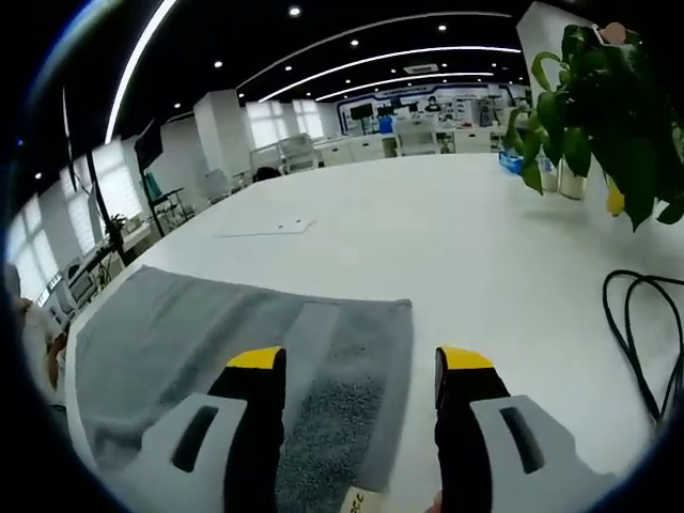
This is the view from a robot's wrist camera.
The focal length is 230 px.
Is the spot at (224, 331) or the spot at (472, 122) the nearer one?
The closer one is the spot at (224, 331).
What's the camera's distance to the spot at (538, 264)?
6.8 inches.
Which of the spot at (201, 162) and the spot at (424, 262) is at the front, depth-wise?
Should be the spot at (424, 262).
Please give distance of the spot at (201, 162) from the towel at (192, 321).
They're about 209.5 inches apart.
Depth of the towel at (192, 321) from the viewer?
8.2 inches.
does the spot at (491, 234) sit closer to the lens than the spot at (170, 151) does
yes
